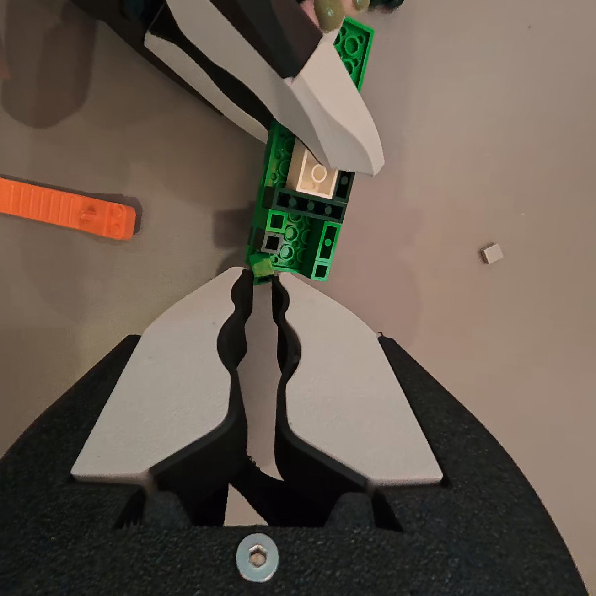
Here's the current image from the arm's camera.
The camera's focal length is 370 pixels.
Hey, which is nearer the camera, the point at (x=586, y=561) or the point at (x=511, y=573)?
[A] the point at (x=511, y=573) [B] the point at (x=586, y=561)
[A]
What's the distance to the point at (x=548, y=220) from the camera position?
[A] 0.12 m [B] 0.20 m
[B]
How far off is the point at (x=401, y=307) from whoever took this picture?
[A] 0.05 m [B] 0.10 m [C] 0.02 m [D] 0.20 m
[D]
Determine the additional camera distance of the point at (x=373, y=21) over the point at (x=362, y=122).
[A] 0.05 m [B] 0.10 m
[A]
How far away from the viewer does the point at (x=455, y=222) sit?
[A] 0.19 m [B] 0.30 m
[A]
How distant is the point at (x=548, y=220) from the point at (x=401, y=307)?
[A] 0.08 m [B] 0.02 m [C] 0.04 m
[A]
